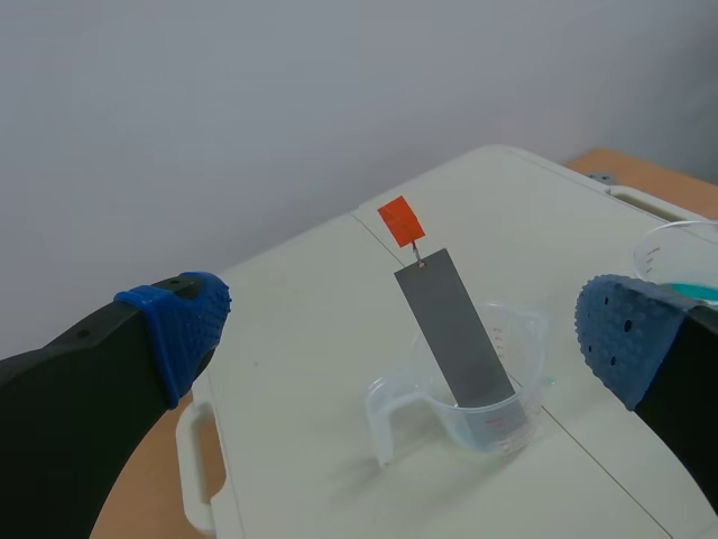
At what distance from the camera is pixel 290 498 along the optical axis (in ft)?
1.148

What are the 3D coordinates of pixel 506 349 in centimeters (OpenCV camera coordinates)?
(11.0, 5.5, 33.6)

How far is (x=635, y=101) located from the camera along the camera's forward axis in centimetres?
100.2

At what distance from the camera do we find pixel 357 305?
19.70 inches

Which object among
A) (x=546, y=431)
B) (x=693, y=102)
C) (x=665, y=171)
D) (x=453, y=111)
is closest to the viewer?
(x=546, y=431)

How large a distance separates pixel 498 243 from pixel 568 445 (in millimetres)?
252

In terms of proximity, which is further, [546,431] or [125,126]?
[125,126]

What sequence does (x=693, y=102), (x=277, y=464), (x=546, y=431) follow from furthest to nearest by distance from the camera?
(x=693, y=102) → (x=277, y=464) → (x=546, y=431)

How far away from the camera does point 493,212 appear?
1.843 ft

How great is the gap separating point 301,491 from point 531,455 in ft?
0.595

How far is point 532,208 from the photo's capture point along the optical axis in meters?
0.549

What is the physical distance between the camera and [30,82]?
0.533 meters

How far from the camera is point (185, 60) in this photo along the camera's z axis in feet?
1.943

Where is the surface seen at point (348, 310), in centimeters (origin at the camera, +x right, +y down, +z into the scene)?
(-1.6, 3.6, 50.0)

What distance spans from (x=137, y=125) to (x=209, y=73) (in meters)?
0.123

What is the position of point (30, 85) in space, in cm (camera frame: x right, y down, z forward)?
(-40.7, -23.6, 53.5)

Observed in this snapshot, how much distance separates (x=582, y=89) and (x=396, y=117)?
443 mm

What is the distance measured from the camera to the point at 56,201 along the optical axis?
1.994 ft

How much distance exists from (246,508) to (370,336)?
19.4 centimetres

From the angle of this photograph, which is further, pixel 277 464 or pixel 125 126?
pixel 125 126

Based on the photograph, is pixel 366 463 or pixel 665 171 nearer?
pixel 366 463

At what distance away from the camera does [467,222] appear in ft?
1.844

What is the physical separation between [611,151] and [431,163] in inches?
19.21
